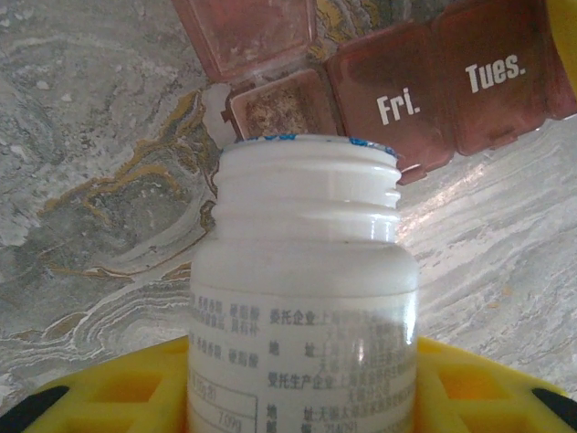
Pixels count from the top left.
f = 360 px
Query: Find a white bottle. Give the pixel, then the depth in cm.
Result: 306,244, 6 cm
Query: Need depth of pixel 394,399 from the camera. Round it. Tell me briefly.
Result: From the lens, pixel 394,399 is about 6 cm away.
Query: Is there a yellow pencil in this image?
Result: no
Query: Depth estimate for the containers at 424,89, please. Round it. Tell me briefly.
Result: The depth of the containers at 424,89 is 9 cm.
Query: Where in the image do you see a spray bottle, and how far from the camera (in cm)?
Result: I can't find the spray bottle in this picture.
